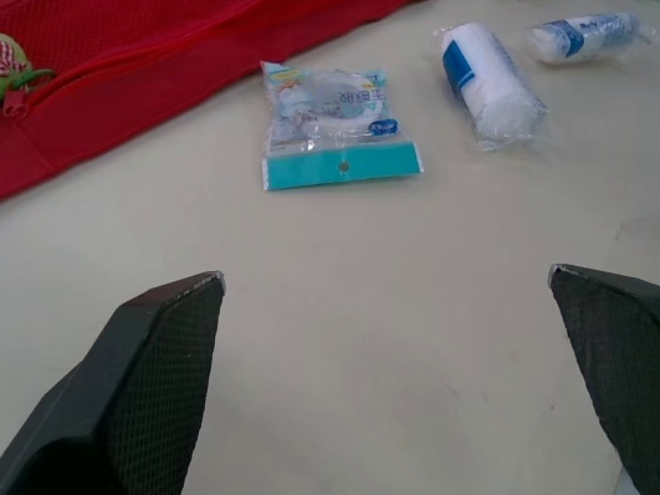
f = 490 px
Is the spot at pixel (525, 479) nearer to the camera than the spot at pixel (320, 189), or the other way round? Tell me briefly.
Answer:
The spot at pixel (525, 479).
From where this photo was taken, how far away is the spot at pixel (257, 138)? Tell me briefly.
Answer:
That's 243 millimetres.
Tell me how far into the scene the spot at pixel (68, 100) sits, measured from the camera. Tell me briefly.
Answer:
238 millimetres.
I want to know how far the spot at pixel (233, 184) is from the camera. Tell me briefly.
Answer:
Roughly 222 millimetres.
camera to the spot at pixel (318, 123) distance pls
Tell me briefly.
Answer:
The depth is 252 millimetres.
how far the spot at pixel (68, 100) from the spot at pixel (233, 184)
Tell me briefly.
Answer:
~96 millimetres
